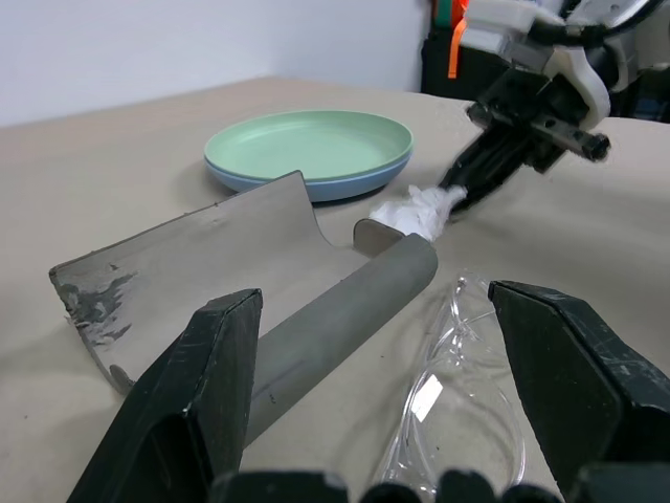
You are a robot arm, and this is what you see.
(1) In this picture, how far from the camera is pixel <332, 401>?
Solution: 177 millimetres
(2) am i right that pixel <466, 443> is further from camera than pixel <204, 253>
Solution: nope
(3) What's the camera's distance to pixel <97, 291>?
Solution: 190 millimetres
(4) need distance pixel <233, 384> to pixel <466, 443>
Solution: 119 millimetres
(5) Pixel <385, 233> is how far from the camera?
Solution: 248 millimetres
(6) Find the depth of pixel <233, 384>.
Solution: 77 millimetres
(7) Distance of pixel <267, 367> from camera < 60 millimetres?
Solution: nope
